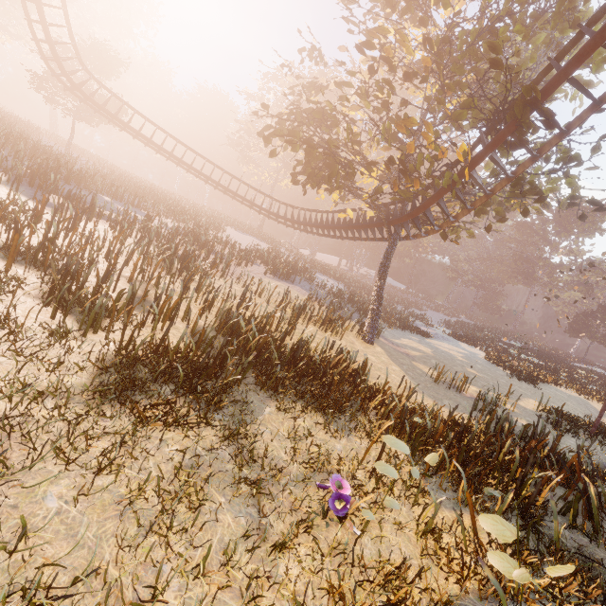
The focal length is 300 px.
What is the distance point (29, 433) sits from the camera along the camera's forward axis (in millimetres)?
4020

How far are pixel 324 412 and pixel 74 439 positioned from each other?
5.74m

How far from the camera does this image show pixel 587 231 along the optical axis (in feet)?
173

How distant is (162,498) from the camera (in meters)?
4.06

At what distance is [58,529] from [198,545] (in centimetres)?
162

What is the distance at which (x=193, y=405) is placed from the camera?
626 centimetres

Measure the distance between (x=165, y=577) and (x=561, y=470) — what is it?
11.2 m

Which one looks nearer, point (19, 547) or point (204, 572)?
point (19, 547)

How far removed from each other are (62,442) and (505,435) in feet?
40.0

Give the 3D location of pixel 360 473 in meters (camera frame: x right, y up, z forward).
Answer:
(1.30, -3.86, 6.85)

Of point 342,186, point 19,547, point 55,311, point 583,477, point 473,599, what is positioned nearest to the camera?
point 19,547

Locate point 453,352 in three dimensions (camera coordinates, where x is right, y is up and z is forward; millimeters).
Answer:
(12267, -4063, 24766)

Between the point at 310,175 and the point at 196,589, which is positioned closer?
the point at 196,589

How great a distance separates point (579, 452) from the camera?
32.9 feet

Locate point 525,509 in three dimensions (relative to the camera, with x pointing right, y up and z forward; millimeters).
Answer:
(5131, -4761, 6973)

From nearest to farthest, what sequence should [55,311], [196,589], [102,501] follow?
[196,589], [102,501], [55,311]

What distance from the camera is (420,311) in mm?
54625

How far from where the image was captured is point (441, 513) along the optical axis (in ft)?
21.0

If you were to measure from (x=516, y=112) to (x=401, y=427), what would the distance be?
34.6 ft

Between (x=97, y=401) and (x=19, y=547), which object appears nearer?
(x=19, y=547)

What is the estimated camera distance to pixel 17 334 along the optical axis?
18.0 feet

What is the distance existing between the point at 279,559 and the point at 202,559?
1.02 m

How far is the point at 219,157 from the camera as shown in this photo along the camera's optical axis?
7238 centimetres
